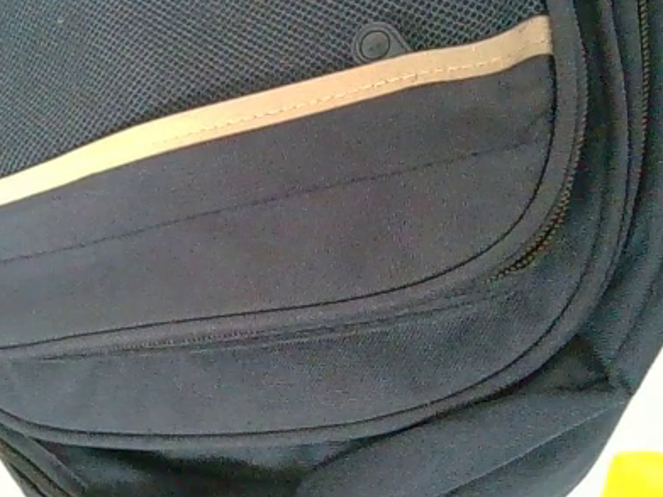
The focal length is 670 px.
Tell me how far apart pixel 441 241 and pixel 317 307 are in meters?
0.036

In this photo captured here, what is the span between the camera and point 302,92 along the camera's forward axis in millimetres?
180

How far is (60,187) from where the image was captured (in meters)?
0.203

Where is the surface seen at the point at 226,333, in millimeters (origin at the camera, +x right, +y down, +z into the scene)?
(-29, 23, 183)

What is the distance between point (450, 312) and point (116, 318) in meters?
0.094

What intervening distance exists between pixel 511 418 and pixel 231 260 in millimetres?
82

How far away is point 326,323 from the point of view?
0.179m

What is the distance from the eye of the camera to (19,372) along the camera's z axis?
22.4 cm

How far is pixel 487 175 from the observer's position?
0.167m

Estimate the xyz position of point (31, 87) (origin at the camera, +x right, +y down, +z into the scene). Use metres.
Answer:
(-0.102, -0.055, 0.216)

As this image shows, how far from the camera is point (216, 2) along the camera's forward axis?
195mm

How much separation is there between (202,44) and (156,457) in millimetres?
134

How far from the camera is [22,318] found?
7.95 inches

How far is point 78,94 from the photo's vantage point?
0.208 m

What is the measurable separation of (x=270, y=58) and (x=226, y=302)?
7.0 centimetres

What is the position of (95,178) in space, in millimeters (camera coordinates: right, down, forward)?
(-72, -21, 198)

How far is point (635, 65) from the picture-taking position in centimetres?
17.2

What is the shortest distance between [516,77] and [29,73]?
0.517 feet
